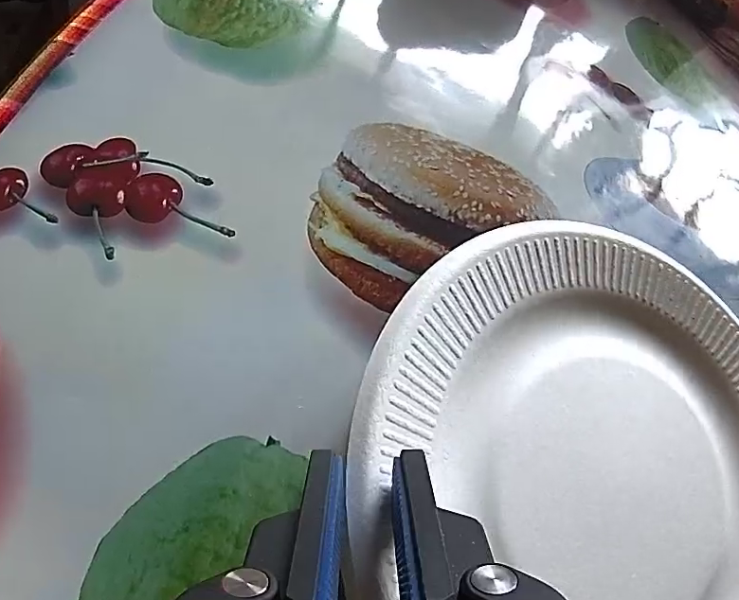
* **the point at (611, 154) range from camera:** 248 mm
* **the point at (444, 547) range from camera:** 85 mm
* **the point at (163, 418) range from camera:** 144 mm
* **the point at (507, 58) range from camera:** 257 mm
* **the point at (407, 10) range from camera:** 250 mm
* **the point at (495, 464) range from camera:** 147 mm
